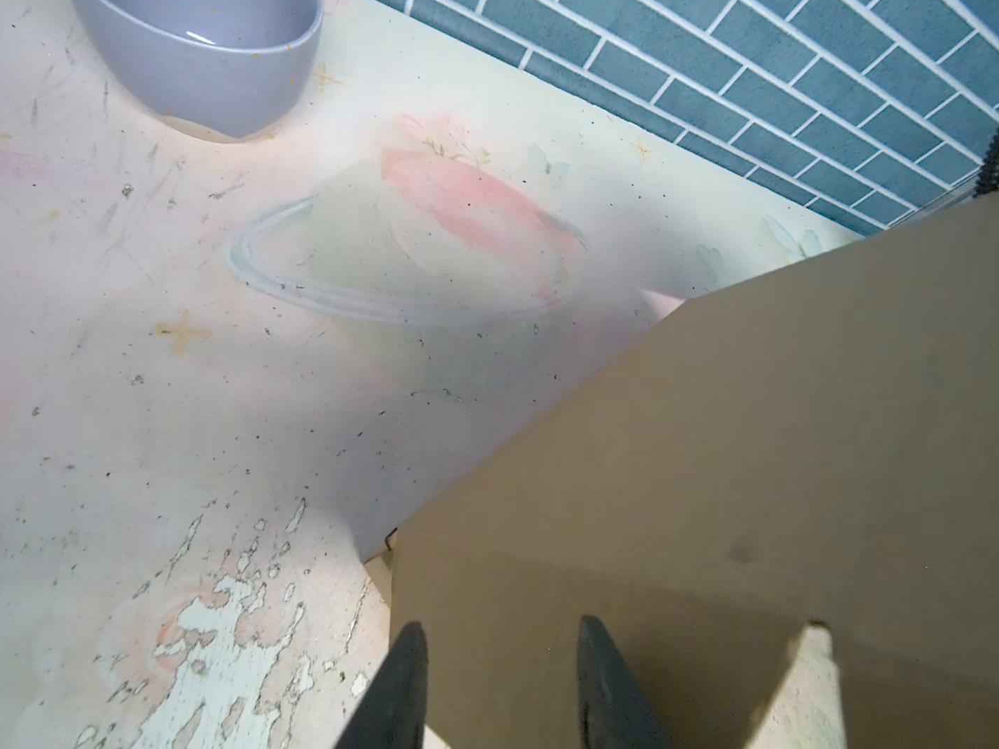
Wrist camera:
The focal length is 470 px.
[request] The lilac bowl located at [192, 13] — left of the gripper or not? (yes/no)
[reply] Yes.
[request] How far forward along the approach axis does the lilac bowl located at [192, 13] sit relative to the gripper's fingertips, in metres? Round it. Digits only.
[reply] 0.31
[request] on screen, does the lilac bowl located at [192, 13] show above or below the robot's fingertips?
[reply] Above.
